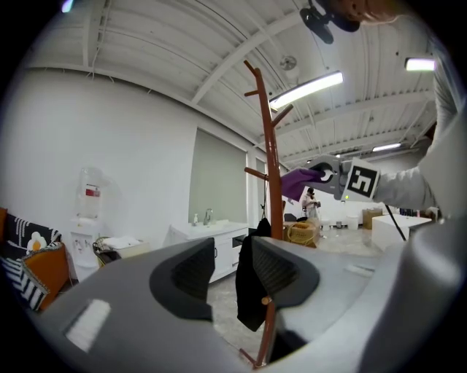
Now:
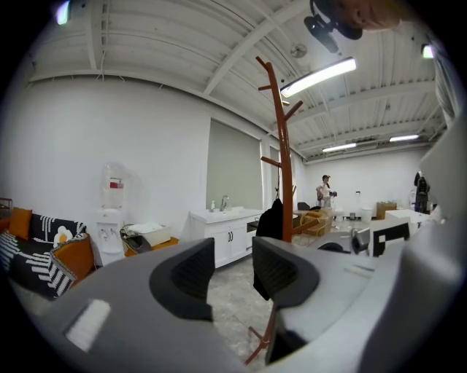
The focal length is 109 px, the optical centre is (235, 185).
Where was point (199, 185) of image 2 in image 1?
[181, 197]
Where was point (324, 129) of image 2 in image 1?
[309, 142]
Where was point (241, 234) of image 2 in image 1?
[226, 250]
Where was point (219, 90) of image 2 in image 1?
[207, 100]
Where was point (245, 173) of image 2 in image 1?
[231, 184]
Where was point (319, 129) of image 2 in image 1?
[304, 142]
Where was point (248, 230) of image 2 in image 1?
[233, 245]
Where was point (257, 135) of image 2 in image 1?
[244, 147]
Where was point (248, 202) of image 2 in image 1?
[233, 216]
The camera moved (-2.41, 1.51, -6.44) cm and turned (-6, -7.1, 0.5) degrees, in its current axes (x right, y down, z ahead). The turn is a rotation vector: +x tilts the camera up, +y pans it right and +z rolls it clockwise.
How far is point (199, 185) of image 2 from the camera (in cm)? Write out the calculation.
In image 1: (181, 197)
Lens distortion: small
Without the rotation = (181, 197) rotated by (6, 7.1, -0.5) degrees = (197, 186)
Shift in x = 197 − 199 = -2 px, too small to triangulate
Depth by eye ≈ 155.5 cm
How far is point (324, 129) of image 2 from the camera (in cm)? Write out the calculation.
In image 1: (309, 142)
Lens distortion: too large to triangulate
Depth by eye ≈ 234.8 cm
